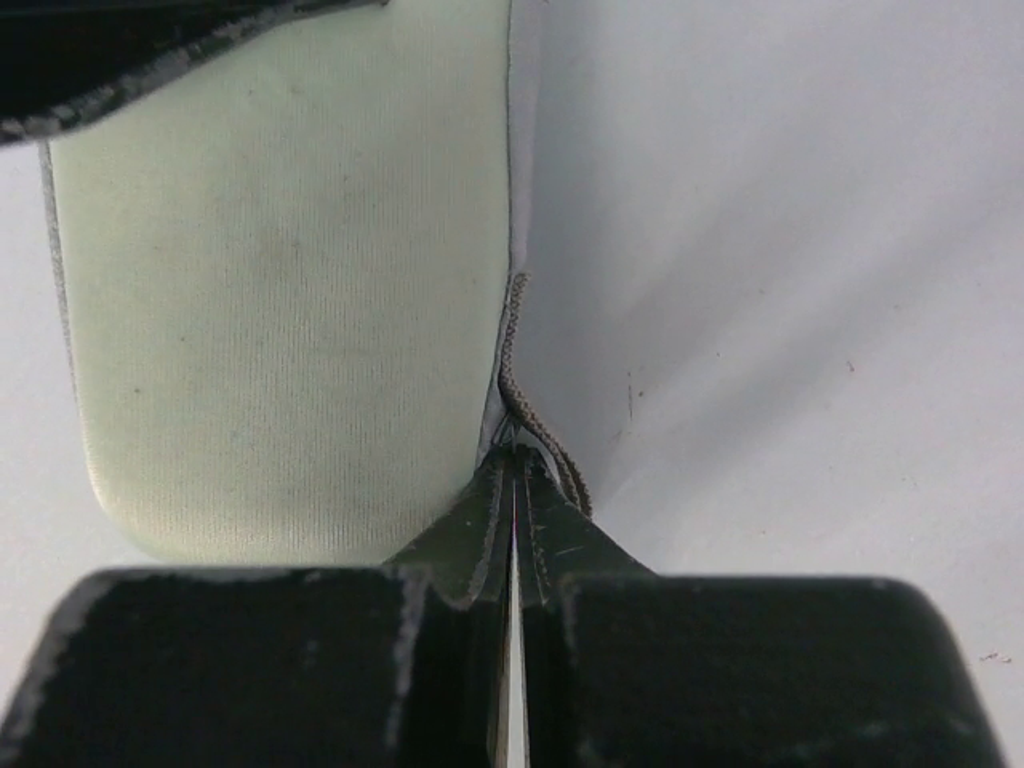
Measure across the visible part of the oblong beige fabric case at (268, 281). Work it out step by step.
Real size ≈ 8.4 cm
Opposite edges: (60, 281), (509, 281)
Apparent size = 509 − 60 = 449 px
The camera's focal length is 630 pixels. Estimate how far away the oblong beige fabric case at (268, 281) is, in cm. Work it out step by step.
Distance = focal length × real size ÷ apparent size = 630 × 8.4 ÷ 449 = 11.8 cm
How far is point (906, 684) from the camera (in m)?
0.031
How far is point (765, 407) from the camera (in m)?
0.165
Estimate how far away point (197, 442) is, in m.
0.117
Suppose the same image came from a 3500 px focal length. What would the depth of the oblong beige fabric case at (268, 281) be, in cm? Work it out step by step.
Distance = focal length × real size ÷ apparent size = 3500 × 8.4 ÷ 449 = 65.5 cm
